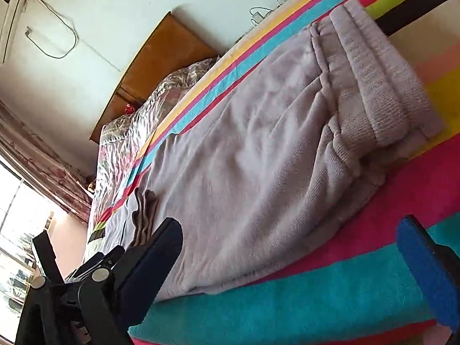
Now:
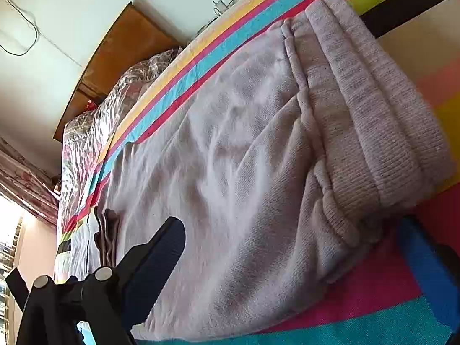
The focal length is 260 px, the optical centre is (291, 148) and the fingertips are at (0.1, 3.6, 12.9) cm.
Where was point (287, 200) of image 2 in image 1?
[307, 145]
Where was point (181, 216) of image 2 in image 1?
[220, 182]
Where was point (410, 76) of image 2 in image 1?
[405, 56]
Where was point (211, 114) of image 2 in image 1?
[250, 98]
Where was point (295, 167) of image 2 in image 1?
[315, 121]
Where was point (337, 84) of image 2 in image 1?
[350, 65]
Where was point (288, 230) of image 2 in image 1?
[307, 168]
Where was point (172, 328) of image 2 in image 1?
[200, 273]
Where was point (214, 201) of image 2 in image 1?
[249, 165]
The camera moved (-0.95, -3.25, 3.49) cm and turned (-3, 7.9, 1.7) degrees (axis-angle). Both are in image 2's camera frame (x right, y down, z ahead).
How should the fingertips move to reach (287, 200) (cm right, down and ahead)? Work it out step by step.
In image 1: (307, 145)
Lens distortion: small
Without the rotation = (307, 145) rotated by (3, -7.9, -1.7) degrees = (271, 131)
Parallax in y = 131 - 200 = -69 px
Pixels from centre = 131 - 148 = -17 px
Depth = (focal length * move down - pixels from centre * move ahead) / parallax = (260 * (-3.25) - (-17) * 3.49) / (-69) = (-845 - (-59.33)) / (-69) = -785.67 / (-69) = 11.4 cm
Right of the camera = (x - centre x) * depth / focal length = (287 - 291) * 11.4 / 260 = -0.2 cm
Down from the camera = (y - centre y) * depth / focal length = (200 - 148) * 11.4 / 260 = 2.3 cm
Offset = (right, down, depth) - fingertips = (-0.2, 2.3, 11.4) - (0.1, 3.6, 12.9) = (-0.3, -1.3, -1.5) cm
If I closed now, would that point be between the fingertips? maybe
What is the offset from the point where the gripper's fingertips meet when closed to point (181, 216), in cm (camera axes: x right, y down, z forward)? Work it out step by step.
In image 1: (220, 182)
Lens distortion: too large to triangulate
Depth by eye ~ 19.0 cm
Right of the camera ~ -8.8 cm
Down from the camera ~ 5.4 cm
Offset = (right, down, depth) - fingertips = (-8.8, 5.4, 19.0) - (0.1, 3.6, 12.9) = (-8.9, 1.8, 6.1) cm
If I closed now, would that point be between the fingertips? no
